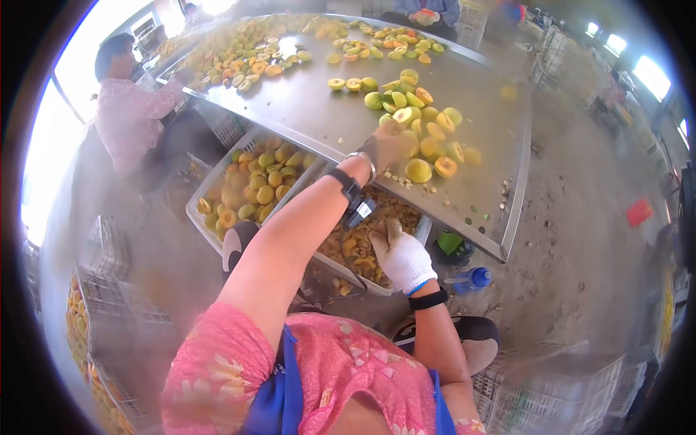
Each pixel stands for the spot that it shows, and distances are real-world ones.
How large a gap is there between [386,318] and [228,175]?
2.571ft

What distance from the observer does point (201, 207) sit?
0.664m

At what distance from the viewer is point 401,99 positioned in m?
0.576

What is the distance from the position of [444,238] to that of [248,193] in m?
0.687

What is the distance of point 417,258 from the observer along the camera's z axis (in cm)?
35.1

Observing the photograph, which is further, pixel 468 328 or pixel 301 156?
pixel 301 156

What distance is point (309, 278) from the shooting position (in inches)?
30.99

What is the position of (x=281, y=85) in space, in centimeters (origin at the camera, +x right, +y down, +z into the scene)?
(-29.3, -49.8, 70.1)

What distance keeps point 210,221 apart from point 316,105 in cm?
53.1

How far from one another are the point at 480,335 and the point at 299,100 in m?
0.805

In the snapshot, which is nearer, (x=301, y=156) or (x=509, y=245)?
(x=509, y=245)

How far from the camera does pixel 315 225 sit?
1.075 feet

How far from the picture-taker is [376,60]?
0.775 metres

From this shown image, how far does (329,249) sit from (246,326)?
1.776ft

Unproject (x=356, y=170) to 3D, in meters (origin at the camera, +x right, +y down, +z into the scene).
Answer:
(-0.005, -0.079, 0.375)

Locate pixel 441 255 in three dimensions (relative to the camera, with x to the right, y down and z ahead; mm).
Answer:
(307, 146, 779)

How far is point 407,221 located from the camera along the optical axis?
788 millimetres

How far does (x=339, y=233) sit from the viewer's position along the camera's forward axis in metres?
0.745

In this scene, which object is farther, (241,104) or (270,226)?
(241,104)

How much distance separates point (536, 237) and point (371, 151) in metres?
1.007

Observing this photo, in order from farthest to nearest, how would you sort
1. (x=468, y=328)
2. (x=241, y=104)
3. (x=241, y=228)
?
(x=241, y=104) > (x=241, y=228) > (x=468, y=328)

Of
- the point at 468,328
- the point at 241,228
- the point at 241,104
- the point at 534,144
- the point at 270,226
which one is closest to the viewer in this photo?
the point at 270,226

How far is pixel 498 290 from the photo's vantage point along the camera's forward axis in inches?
29.87
